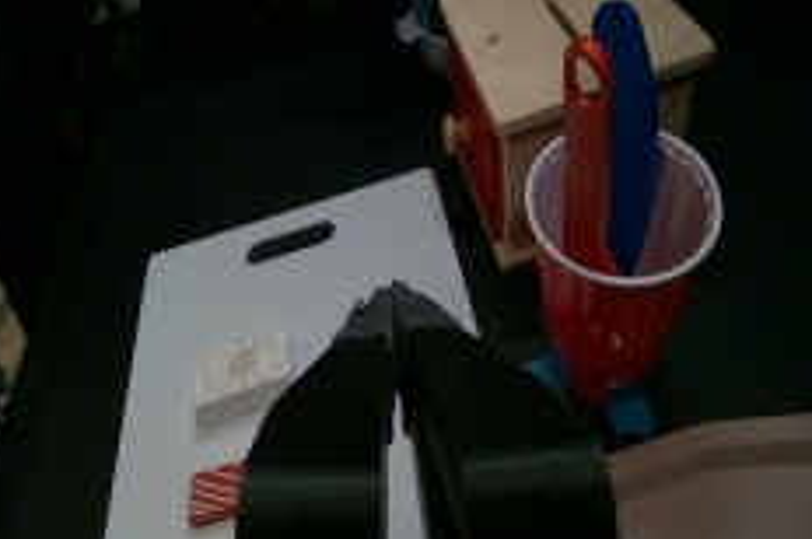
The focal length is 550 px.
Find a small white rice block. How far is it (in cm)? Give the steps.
Pixel: (243, 376)
Edge pixels: (196, 392), (292, 360)
Apparent size = sqrt((292 - 196)**2 + (392 - 360)**2) = 101 px
Real size ~ 7.5 cm
Distance = focal length * real size / apparent size = 550 * 7.5 / 101 = 40.8 cm
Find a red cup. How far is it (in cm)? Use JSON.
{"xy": [607, 330], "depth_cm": 30.0}
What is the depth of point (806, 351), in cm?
34.3
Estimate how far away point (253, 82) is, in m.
0.724
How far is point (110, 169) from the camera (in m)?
0.675
